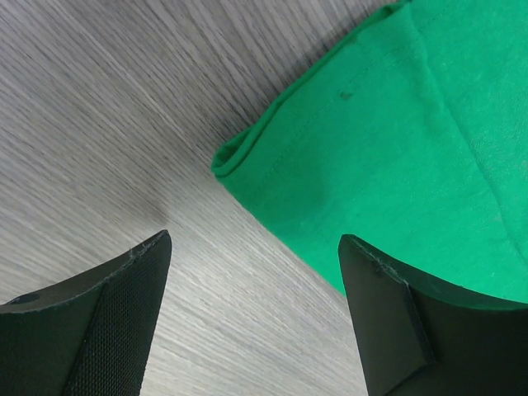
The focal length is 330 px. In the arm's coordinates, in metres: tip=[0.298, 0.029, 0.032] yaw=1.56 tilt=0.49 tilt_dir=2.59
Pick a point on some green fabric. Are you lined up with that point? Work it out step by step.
Green fabric: pixel (394, 146)
Spot straight below the gripper: (246, 217)
Error right in the picture ≈ 0.080 m
Error up in the picture ≈ 0.033 m
Picture right, in the arm's axes = (cos(yaw), sin(yaw)) = (cos(1.56), sin(1.56)) = (0.011, 1.000)
Picture up, in the arm's axes = (-sin(yaw), cos(yaw)) = (-1.000, 0.011)
Move = error right × picture right + error up × picture up = 0.080 × (0.011, 1.000) + 0.033 × (-1.000, 0.011) = (-0.032, 0.080) m
New position = tip + move = (0.298, 0.029) + (-0.032, 0.080) = (0.266, 0.109) m
Length of the move = √((-0.032)² + 0.080²) = 0.086 m
Lined up (within 0.02 m)? 0.086 ≥ 0.02, so no
